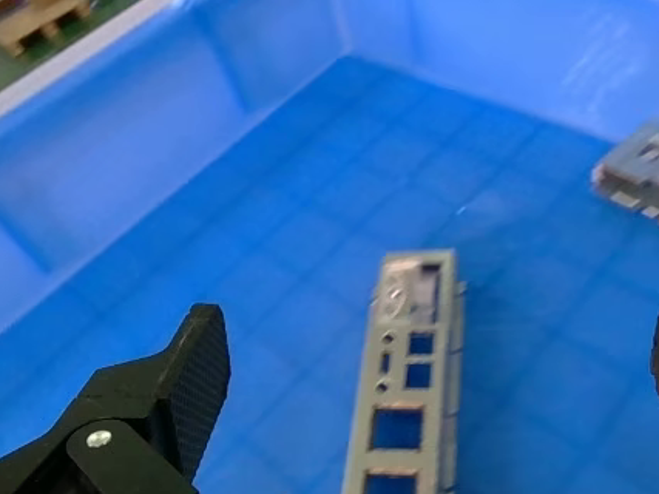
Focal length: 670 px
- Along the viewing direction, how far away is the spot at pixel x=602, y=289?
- 263 millimetres.
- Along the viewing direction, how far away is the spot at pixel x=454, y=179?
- 331 millimetres.
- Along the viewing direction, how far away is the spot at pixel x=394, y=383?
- 230 millimetres.
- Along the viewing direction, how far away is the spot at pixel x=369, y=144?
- 367 millimetres.
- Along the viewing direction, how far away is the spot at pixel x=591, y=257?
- 275 millimetres.
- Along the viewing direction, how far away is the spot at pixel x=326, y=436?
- 255 millimetres.
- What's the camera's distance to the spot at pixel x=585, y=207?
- 295 millimetres.
